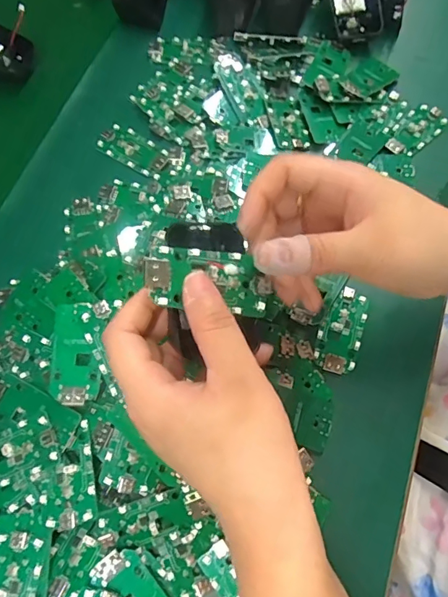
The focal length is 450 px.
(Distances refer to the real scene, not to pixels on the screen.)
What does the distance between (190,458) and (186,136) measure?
0.283 meters

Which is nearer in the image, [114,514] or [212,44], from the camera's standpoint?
[114,514]

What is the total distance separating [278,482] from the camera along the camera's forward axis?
6.89 inches

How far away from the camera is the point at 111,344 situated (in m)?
0.204

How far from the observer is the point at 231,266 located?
22.7cm

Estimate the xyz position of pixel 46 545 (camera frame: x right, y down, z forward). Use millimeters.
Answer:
(-101, 141, 255)

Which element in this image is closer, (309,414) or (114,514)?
(114,514)

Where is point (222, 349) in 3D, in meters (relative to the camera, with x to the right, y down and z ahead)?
(-0.001, 0.022, 0.193)

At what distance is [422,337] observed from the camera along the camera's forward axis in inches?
13.00

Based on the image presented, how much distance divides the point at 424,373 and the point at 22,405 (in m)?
0.276

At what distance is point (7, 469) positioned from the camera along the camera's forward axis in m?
0.265

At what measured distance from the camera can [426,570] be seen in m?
0.302

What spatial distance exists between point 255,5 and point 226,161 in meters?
0.156

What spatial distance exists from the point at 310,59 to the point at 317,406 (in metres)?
0.312

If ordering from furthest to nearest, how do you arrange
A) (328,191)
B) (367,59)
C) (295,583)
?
(367,59), (328,191), (295,583)

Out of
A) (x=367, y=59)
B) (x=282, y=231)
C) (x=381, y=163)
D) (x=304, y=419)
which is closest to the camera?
(x=282, y=231)

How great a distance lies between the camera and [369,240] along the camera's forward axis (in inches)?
8.63

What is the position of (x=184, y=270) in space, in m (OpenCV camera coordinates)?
(-0.019, -0.013, 0.217)

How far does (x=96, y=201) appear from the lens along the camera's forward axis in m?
0.359

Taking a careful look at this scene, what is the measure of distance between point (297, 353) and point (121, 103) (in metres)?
0.267

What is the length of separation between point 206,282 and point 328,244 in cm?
6.1

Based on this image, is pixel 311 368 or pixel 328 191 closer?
pixel 328 191

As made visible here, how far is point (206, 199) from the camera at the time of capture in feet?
1.148
